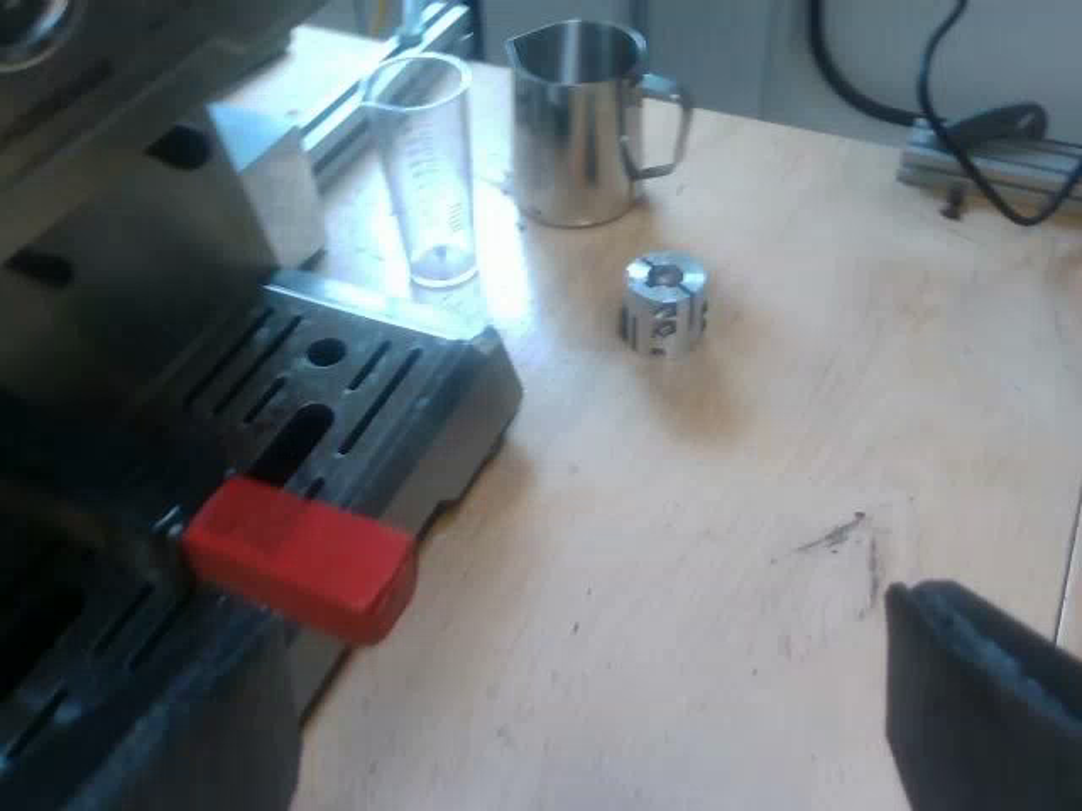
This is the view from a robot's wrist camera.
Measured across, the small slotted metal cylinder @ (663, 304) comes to 1.7 in.
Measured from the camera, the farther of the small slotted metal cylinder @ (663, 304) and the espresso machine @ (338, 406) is the small slotted metal cylinder.
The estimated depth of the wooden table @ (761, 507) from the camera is 18.1 in.
